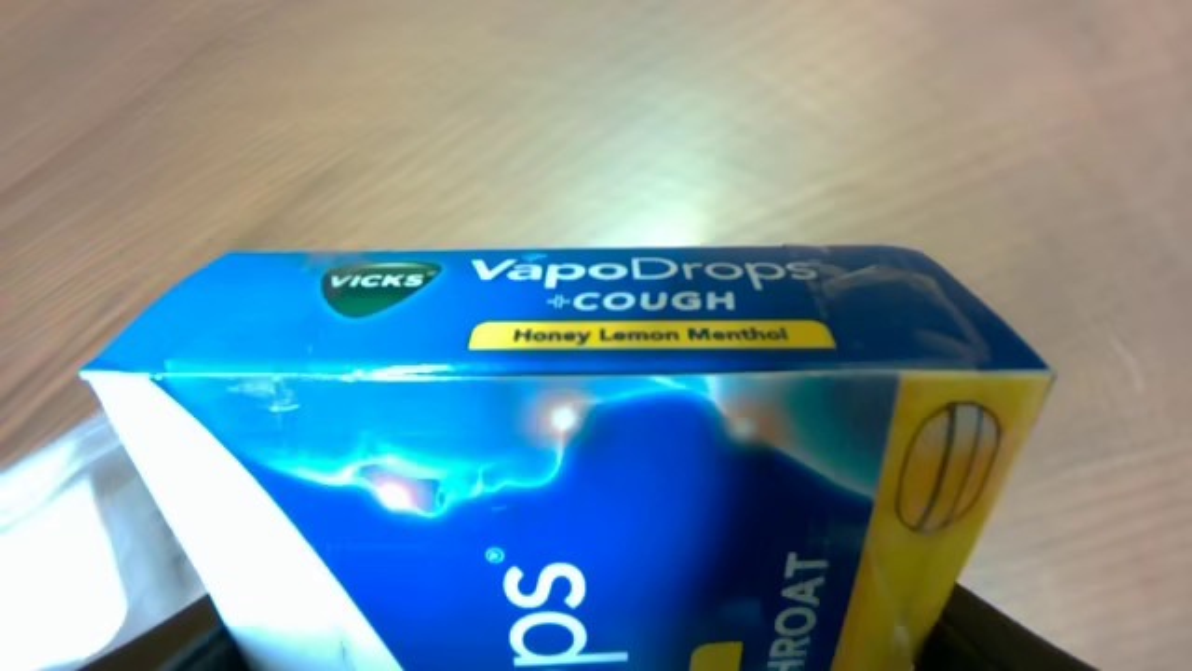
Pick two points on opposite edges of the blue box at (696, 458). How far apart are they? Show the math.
Physical size ≈ 8.3 cm
Edges: (133, 458), (1012, 458)
Apparent size = 1012 − 133 = 879 px
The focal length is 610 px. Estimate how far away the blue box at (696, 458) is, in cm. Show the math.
Depth = focal length × physical size / apparent size = 610 × 8.3 / 879 = 5.8 cm
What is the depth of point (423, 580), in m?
0.062
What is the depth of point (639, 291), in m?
0.064
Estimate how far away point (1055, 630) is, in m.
0.272
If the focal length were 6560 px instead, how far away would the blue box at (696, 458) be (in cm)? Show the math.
Depth = focal length × physical size / apparent size = 6560 × 8.3 / 879 = 61.9 cm
